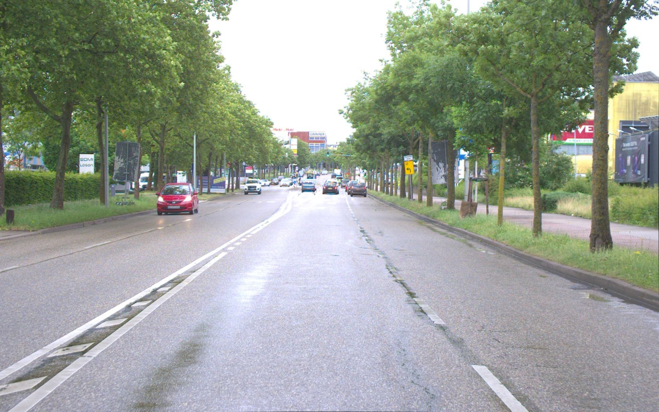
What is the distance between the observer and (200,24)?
4603 cm

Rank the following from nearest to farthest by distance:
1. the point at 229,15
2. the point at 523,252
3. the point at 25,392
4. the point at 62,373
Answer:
1. the point at 25,392
2. the point at 62,373
3. the point at 523,252
4. the point at 229,15

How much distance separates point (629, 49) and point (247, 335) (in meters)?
19.2

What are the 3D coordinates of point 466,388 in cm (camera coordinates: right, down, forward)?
(107, 142, 903)

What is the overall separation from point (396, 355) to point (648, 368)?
2.22m

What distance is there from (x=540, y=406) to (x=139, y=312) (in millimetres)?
6025

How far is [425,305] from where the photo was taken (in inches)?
584

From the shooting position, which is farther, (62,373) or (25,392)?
(62,373)

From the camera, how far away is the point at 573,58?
28456 mm

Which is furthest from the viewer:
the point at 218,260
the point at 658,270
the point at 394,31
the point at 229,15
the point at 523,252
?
the point at 394,31

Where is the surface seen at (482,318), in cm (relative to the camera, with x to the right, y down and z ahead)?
(180, 134, 1368)

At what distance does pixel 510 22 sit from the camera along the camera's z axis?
31.0 m

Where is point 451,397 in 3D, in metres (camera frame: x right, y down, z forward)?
(0.91, 1.41, 8.56)

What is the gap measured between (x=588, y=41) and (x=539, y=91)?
5.26m

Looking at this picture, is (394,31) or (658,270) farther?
(394,31)

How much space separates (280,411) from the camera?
7.80 metres

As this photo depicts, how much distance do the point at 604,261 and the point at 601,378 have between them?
1185 centimetres

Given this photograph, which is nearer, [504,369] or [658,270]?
[504,369]

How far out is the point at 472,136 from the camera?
42.5 meters

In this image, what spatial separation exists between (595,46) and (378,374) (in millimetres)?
20453

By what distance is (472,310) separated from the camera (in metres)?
14.7

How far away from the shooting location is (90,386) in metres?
8.55

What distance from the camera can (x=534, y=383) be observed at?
30.4ft
